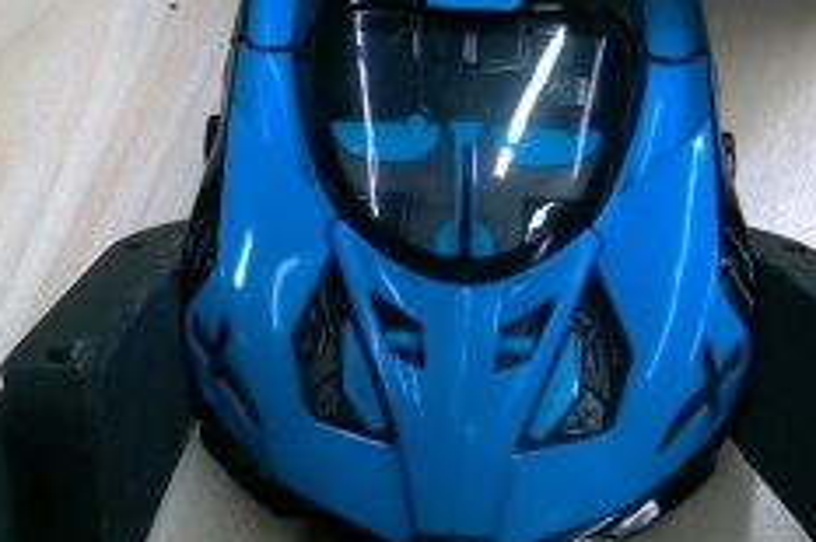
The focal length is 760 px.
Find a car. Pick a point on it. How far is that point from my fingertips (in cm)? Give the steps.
Where the fingertips would meet: pixel (450, 270), depth ≈ 11.4 cm
Car: pixel (464, 298), depth ≈ 8.0 cm
Ahead = object depth - fingertip depth = 8.0 - 11.4 = -3.4 cm
Right of the fingertips ≈ -0.1 cm
Down from the fingertips ≈ 0.1 cm
Total distance = √(ahead² + right² + down²) = √((-3.4)² + (-0.1)² + 0.1²) = 3.4 cm
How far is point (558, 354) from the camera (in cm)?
7.9
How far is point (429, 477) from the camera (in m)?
0.077
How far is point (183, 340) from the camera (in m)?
0.084
